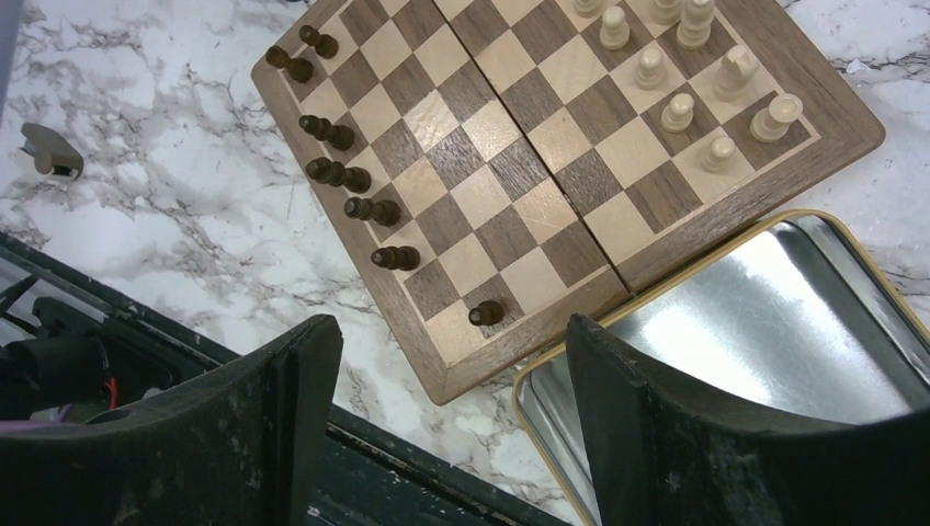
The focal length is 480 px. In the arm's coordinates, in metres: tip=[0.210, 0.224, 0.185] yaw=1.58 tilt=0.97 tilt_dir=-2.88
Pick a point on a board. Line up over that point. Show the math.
Board: at (559, 202)
Spot straight below the gripper: (542, 308)
Error right in the image ≈ 0.013 m
Error up in the image ≈ 0.063 m
Image right, in the arm's axes = (cos(yaw), sin(yaw)) = (cos(1.58), sin(1.58)) = (-0.009, 1.000)
Image up, in the arm's axes = (-sin(yaw), cos(yaw)) = (-1.000, -0.009)
Move = error right × image right + error up × image up = 0.013 × (-0.009, 1.000) + 0.063 × (-1.000, -0.009) = (-0.063, 0.012) m
Target = tip + move = (0.210, 0.224) + (-0.063, 0.012) = (0.147, 0.236) m
Distance to move = √((-0.063)² + 0.012²) = 0.064 m
Lined up already (within 0.02 m)? 0.064 ≥ 0.02, so no
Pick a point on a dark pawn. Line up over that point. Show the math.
Dark pawn: at (382, 213)
Spot straight below the gripper: (542, 308)
Error right in the image ≈ -0.096 m
Error up in the image ≈ 0.060 m
Image right, in the arm's axes = (cos(yaw), sin(yaw)) = (cos(1.58), sin(1.58)) = (-0.009, 1.000)
Image up, in the arm's axes = (-sin(yaw), cos(yaw)) = (-1.000, -0.009)
Move = error right × image right + error up × image up = -0.096 × (-0.009, 1.000) + 0.060 × (-1.000, -0.009) = (-0.059, -0.097) m
Target = tip + move = (0.210, 0.224) + (-0.059, -0.097) = (0.151, 0.127) m
Distance to move = √((-0.059)² + (-0.097)²) = 0.114 m
Lined up already (within 0.02 m)? 0.114 ≥ 0.02, so no
